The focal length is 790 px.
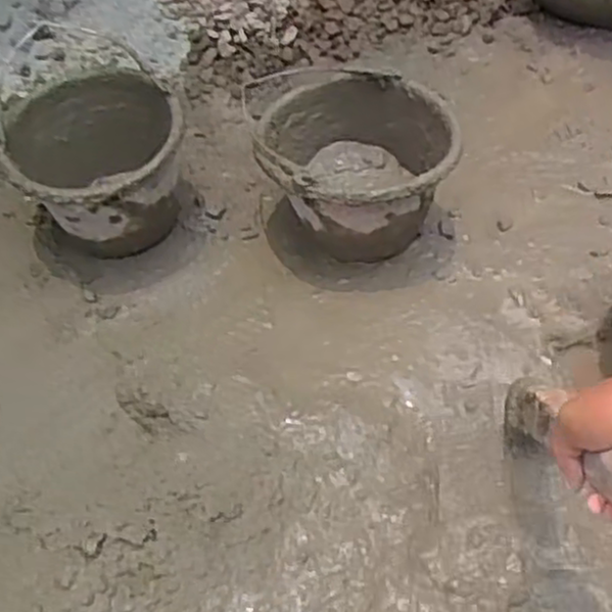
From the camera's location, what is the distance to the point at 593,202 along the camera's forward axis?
115.2cm

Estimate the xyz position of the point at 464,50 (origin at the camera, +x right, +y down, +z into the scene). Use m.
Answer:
(0.274, -0.441, 1.386)

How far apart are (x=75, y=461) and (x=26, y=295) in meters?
0.28

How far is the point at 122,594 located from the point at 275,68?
0.89 m

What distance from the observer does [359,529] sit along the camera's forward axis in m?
0.82

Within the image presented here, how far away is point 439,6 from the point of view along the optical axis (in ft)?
4.66

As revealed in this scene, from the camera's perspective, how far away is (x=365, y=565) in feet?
2.58

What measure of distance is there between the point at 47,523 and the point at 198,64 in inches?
32.25

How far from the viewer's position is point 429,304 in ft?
3.40

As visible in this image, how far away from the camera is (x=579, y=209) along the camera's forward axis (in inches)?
45.10

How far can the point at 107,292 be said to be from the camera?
42.52 inches

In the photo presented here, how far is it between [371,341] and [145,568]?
39.4 cm

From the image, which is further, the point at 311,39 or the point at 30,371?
the point at 311,39

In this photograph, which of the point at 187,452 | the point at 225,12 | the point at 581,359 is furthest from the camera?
the point at 225,12

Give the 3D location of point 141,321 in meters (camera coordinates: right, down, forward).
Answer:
(-0.215, 0.020, 1.038)

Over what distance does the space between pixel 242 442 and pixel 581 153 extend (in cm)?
71.7

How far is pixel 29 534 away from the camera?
0.81 metres

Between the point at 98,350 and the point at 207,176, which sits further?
the point at 207,176

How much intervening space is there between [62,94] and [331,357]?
494 millimetres

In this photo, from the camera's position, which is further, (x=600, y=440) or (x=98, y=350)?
(x=98, y=350)

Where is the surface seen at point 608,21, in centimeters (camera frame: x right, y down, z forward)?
(52.6, -49.4, 139.6)

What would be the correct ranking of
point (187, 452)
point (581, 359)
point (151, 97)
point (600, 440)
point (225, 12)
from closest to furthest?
point (600, 440) → point (187, 452) → point (581, 359) → point (151, 97) → point (225, 12)

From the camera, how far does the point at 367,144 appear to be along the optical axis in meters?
1.10
